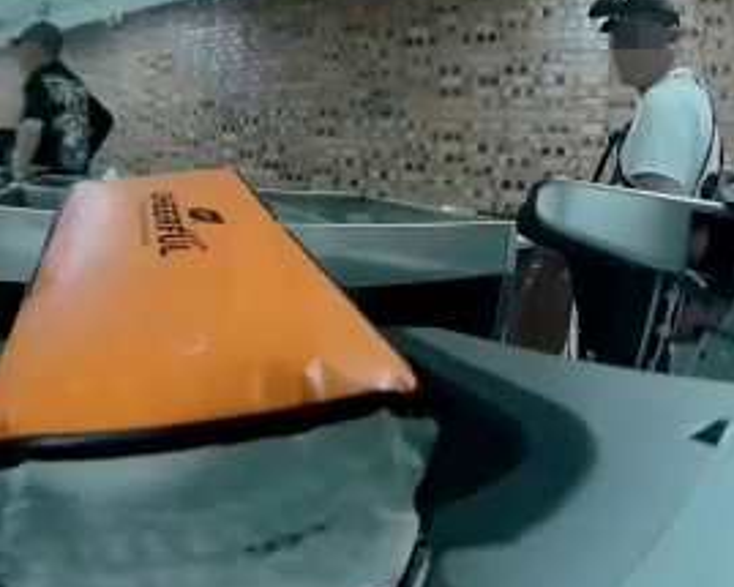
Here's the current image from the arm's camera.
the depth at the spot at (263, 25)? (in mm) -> 2455 millimeters
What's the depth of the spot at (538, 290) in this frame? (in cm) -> 81.8 centimeters
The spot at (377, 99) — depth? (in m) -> 2.383 meters
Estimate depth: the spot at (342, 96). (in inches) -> 95.9 inches
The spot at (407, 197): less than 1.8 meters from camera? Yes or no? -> No
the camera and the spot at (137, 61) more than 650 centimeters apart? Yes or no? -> No
